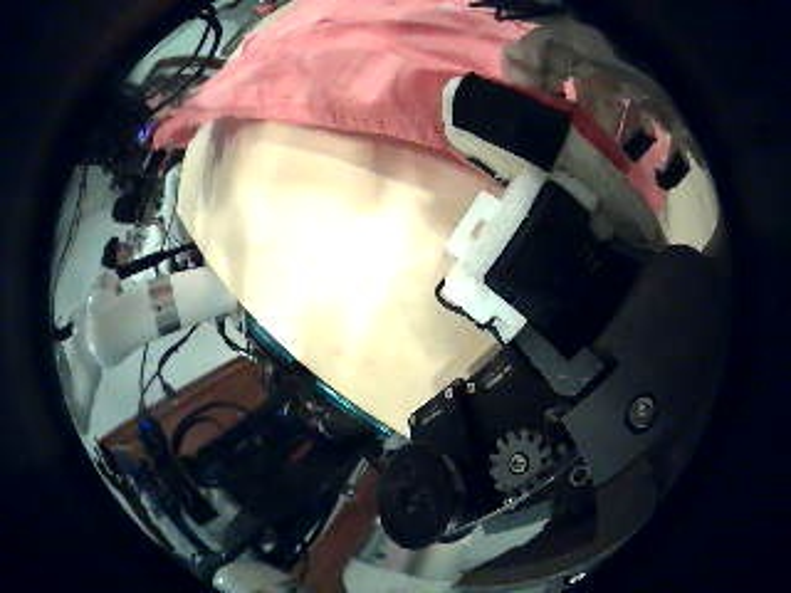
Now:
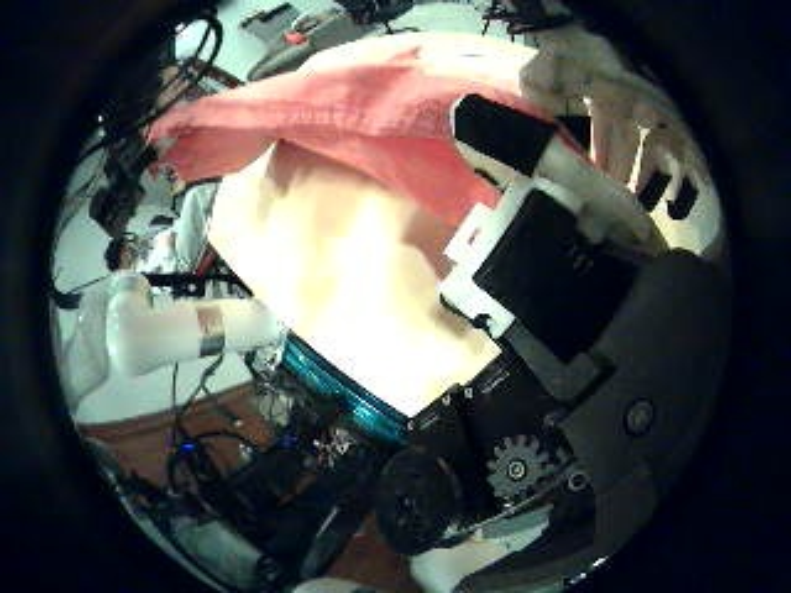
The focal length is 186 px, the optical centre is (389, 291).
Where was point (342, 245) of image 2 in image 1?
[255, 185]
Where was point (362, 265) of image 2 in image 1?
[271, 204]
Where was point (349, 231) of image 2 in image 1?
[260, 164]
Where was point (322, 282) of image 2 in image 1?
[244, 236]
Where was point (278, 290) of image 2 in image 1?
[219, 253]
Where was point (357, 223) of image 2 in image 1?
[266, 152]
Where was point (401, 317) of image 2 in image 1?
[315, 269]
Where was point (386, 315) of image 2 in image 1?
[300, 267]
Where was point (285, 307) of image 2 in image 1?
[225, 271]
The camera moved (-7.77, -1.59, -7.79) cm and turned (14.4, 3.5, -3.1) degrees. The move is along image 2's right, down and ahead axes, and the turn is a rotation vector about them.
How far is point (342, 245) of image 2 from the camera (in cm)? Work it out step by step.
Same point in image 1: (255, 185)
Lens distortion: too large to triangulate
Estimated depth ≈ 23.8 cm
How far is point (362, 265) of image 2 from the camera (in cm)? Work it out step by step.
Same point in image 1: (271, 204)
Lens distortion: too large to triangulate
Estimated depth ≈ 22.8 cm
